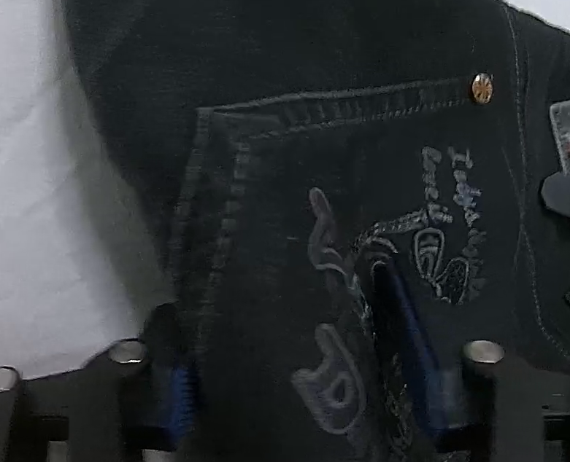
- Can you see the pants? Return a boolean.
- True
- If I drew a straight line from the point at (285, 7) to the point at (188, 44), how long would it be in mm? Tell me briefly.
- Looks like 31 millimetres.
